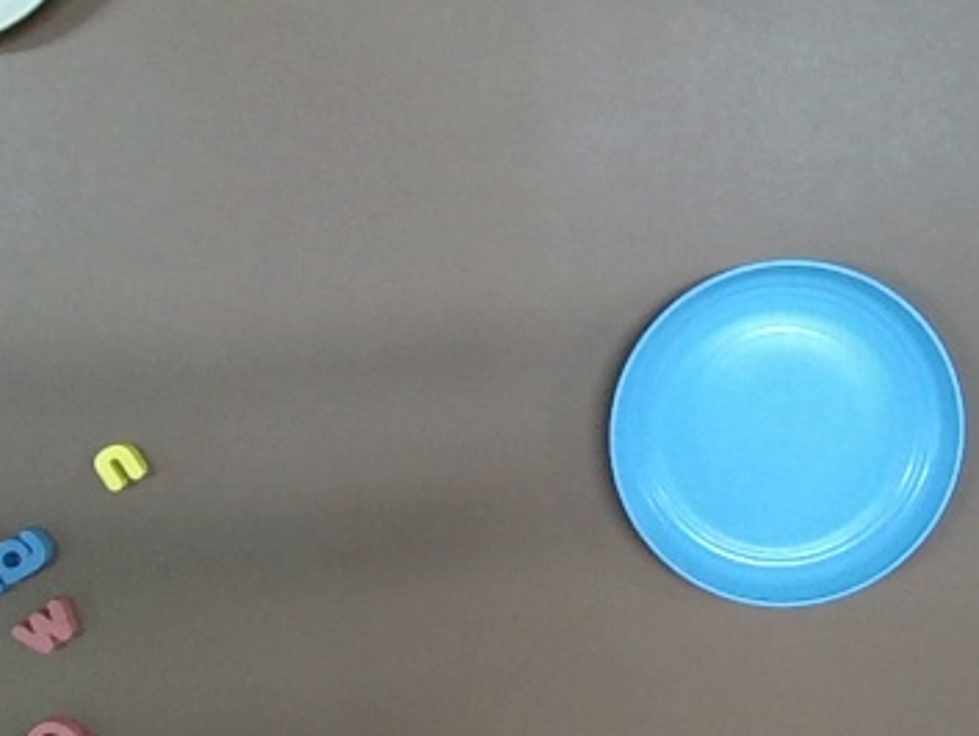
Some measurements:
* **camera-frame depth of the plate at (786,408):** 61.3 centimetres
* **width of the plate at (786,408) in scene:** 19.8 centimetres
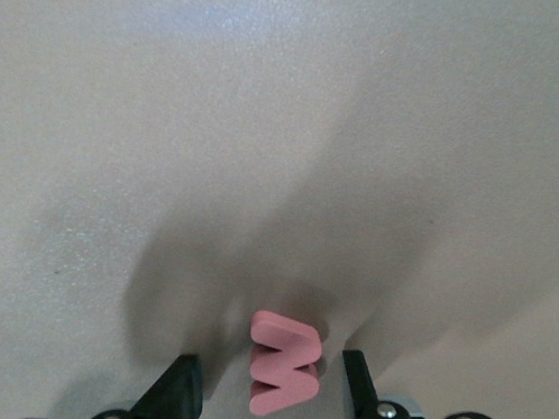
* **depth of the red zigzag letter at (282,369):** 14.5 centimetres
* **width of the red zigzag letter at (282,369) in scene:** 2.1 centimetres
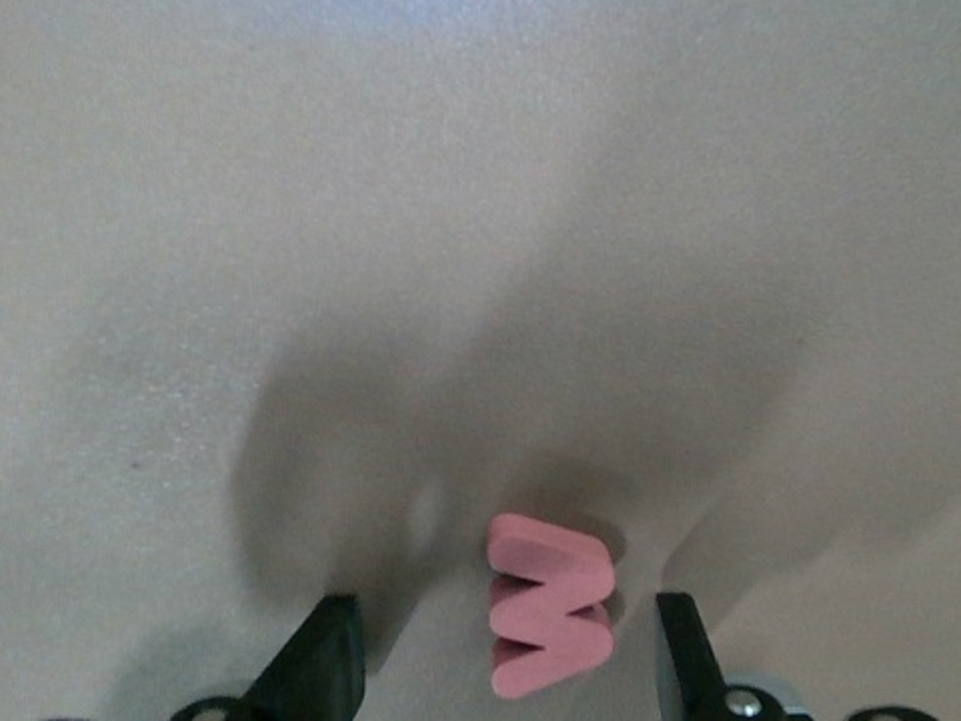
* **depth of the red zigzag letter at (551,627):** 14.7 centimetres
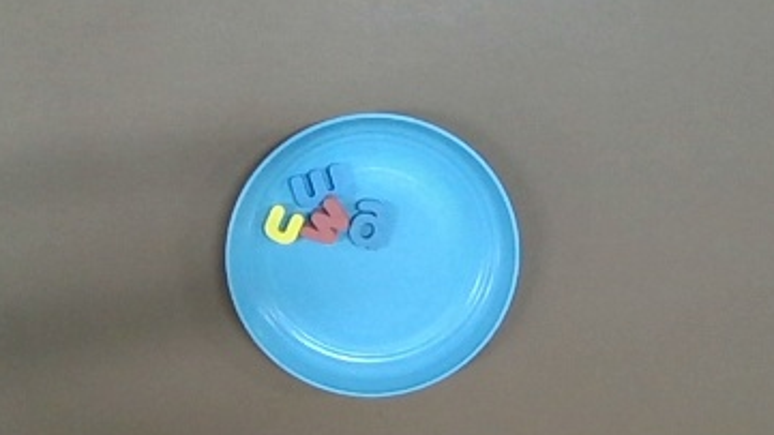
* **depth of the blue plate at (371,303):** 58.4 centimetres
